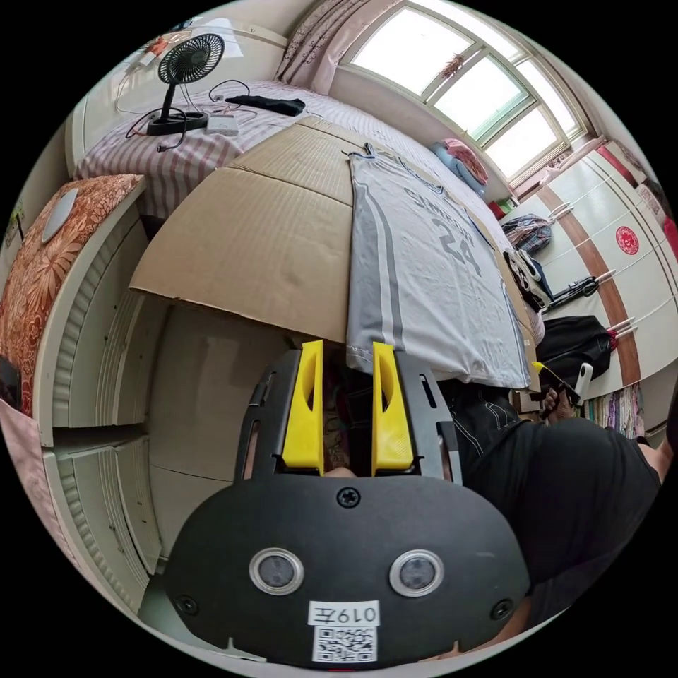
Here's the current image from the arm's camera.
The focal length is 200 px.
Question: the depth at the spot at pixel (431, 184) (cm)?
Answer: 58.6

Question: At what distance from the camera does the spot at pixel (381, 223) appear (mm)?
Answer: 295

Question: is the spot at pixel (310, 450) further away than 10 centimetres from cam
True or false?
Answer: False

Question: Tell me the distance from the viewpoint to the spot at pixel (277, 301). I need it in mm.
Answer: 173

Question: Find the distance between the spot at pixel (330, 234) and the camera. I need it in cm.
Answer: 23.5

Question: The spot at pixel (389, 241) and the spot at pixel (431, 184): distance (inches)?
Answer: 24.5

